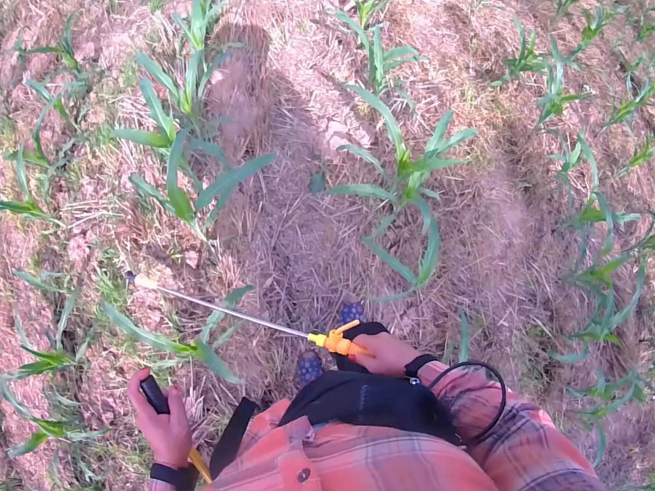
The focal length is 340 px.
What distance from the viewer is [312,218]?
126.1cm

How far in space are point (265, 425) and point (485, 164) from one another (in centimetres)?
129.5

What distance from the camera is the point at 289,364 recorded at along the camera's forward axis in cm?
114.0

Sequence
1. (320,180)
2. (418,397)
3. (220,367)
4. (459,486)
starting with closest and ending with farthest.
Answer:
(459,486), (418,397), (220,367), (320,180)

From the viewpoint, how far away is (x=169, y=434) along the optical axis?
0.334m

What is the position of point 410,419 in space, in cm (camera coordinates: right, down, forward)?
(9.6, 19.8, 34.6)

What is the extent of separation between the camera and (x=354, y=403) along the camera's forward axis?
354mm

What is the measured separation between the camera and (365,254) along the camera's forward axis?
124.0 centimetres

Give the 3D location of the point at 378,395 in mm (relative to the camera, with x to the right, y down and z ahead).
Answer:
(59, 170, 356)

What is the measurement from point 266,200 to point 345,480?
3.521ft

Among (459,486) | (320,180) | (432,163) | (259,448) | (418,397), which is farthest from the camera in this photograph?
(320,180)

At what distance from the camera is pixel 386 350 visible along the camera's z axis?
0.529m

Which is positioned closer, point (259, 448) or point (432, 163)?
point (259, 448)

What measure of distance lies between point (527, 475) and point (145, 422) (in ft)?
1.369

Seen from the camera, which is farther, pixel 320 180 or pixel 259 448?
pixel 320 180

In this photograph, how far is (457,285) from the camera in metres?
1.195

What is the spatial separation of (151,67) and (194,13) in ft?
0.966

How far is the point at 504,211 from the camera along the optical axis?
1.263 m

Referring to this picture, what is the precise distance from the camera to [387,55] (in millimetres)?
1158

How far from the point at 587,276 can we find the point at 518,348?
458 mm

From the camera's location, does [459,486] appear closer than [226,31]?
Yes

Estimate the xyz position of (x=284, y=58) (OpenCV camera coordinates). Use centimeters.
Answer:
(-19.5, -87.2, 140.1)

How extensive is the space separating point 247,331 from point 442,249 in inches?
30.55
